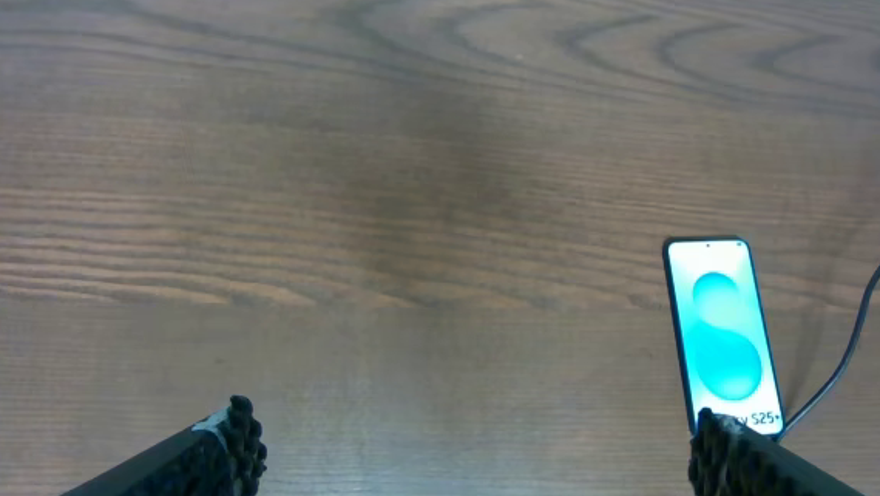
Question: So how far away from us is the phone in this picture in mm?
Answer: 399

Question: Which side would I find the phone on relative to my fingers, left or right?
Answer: right

